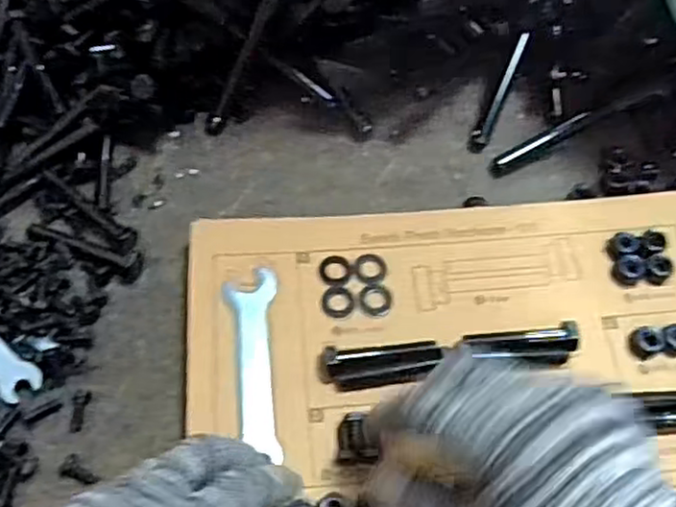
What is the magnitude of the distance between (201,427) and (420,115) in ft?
0.87

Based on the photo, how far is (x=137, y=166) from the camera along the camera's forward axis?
1.476ft

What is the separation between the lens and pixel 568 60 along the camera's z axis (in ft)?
1.57

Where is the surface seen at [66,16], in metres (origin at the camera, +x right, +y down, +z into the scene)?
(-0.173, -0.151, 0.442)

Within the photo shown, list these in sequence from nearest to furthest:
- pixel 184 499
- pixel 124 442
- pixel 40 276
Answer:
pixel 184 499 → pixel 124 442 → pixel 40 276

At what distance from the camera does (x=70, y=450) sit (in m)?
0.36

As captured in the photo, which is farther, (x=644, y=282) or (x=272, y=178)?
(x=272, y=178)

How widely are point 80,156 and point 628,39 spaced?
367 millimetres

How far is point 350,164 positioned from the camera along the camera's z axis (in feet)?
1.51

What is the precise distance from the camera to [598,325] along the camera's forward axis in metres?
0.38

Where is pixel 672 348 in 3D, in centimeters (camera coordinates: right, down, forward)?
(17.9, 5.0, 37.0)

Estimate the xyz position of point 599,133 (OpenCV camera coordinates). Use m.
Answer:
(0.176, -0.080, 0.465)

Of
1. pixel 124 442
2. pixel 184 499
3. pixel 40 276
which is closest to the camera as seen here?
pixel 184 499

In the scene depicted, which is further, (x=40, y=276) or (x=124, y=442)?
(x=40, y=276)

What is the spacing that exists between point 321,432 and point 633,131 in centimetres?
29.6

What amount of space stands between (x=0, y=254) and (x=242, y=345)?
0.532ft

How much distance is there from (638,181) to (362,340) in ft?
0.70

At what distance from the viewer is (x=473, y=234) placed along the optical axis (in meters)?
0.41

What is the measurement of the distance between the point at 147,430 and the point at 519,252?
231 millimetres

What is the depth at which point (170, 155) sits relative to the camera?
1.502ft

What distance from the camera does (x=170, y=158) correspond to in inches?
17.97

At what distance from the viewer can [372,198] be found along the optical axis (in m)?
0.45

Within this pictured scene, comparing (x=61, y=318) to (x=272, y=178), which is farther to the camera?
(x=272, y=178)
